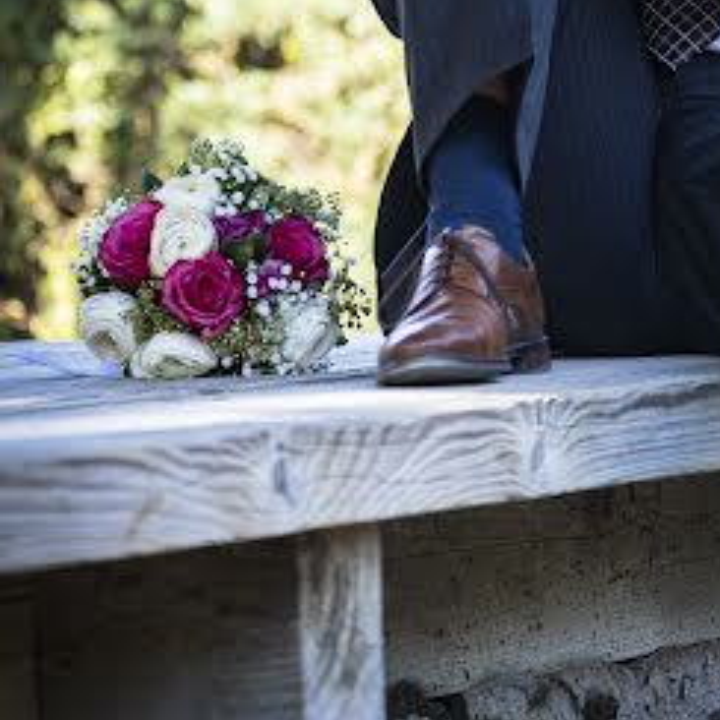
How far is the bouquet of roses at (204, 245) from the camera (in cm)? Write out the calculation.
Opposite edges: (77, 294), (364, 294)
Physical size ~ 34.0 cm
Apparent size = 364 - 77 = 287 px
Focal length ~ 4560 px
Distance from the camera = focal length * physical size / apparent size = 4560 * 34.0 / 287 = 540.2 cm
